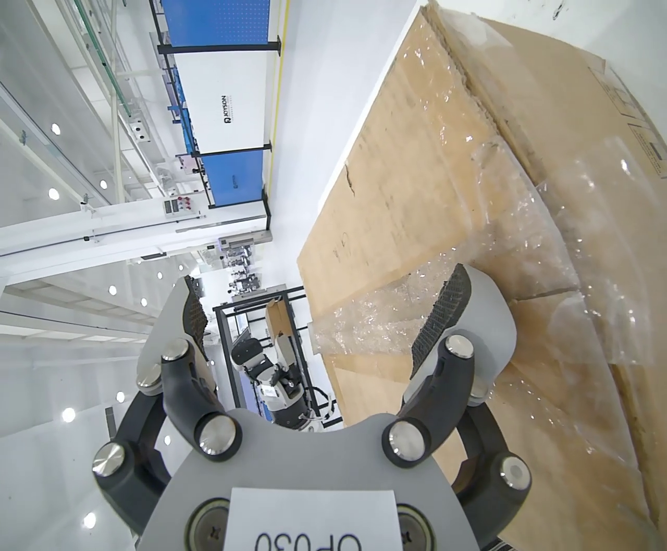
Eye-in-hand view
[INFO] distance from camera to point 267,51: 254.6 cm
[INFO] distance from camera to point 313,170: 251.6 cm
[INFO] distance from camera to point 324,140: 212.1 cm
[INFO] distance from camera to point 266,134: 361.2 cm
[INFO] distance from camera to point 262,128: 349.5 cm
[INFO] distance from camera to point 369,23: 123.0 cm
